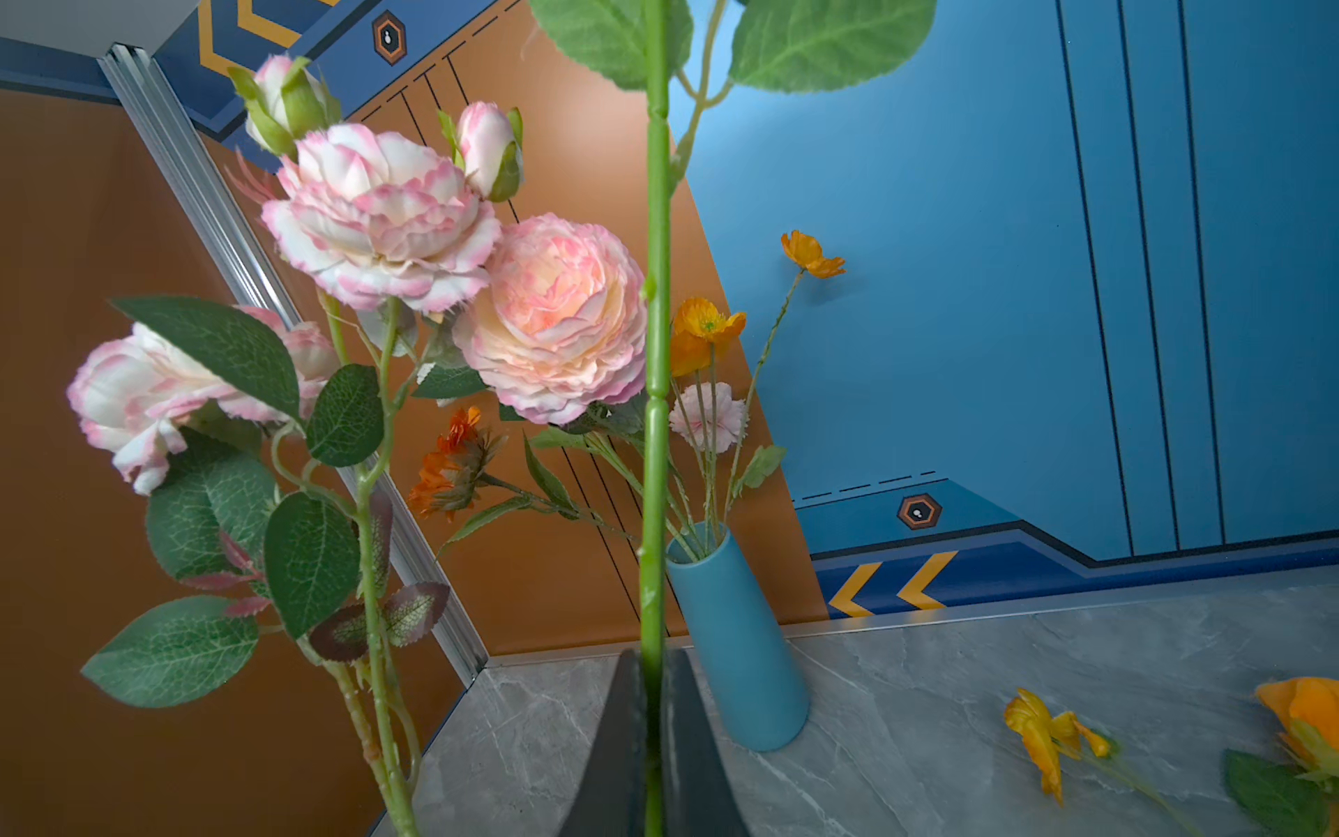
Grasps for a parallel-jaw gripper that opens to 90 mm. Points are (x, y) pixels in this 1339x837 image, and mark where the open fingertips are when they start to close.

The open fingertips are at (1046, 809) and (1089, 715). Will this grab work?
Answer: Yes

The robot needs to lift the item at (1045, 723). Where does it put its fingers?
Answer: [[993, 731], [1142, 757]]

